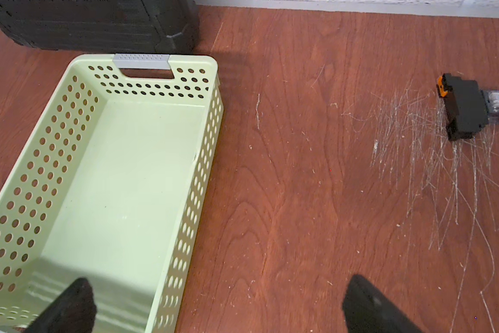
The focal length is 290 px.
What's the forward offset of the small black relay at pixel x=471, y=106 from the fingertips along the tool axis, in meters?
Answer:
0.222 meters
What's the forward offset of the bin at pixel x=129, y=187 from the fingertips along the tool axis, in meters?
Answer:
0.247 meters
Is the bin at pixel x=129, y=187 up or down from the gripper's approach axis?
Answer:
Down
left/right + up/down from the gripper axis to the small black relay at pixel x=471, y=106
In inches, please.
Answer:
Right 10.7 inches and down 1.4 inches
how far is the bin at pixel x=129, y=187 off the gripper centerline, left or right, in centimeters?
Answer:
Left 11.3 centimeters
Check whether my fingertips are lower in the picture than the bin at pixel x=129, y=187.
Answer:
Yes
